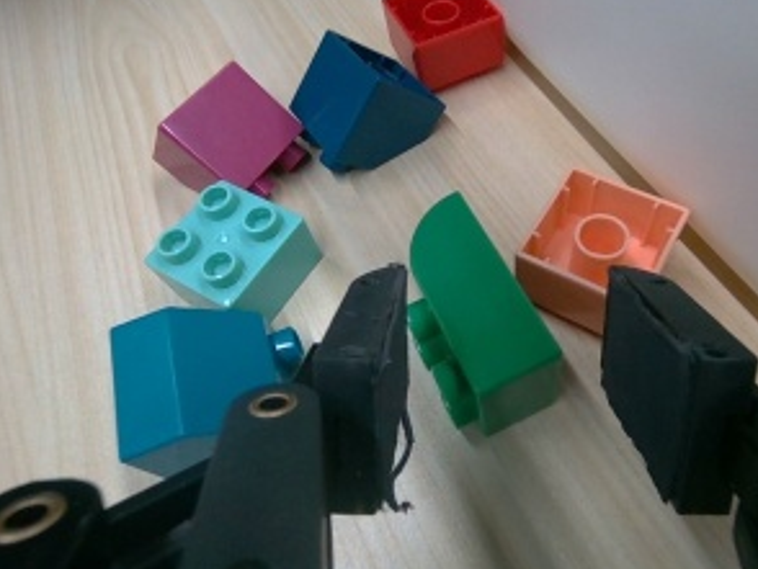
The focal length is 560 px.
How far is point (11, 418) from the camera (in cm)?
14.7
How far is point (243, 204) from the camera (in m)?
0.155
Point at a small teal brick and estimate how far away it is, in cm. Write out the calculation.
Position in the image: (235, 256)
Edges: (187, 215), (291, 295)
Span in pixels = sqrt((291 - 187)^2 + (295 - 215)^2) = 131 px
Physical span ≈ 3.6 cm
Depth = focal length * physical span / span in pixels = 560 * 3.6 / 131 = 15.4 cm
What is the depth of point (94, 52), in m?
0.230
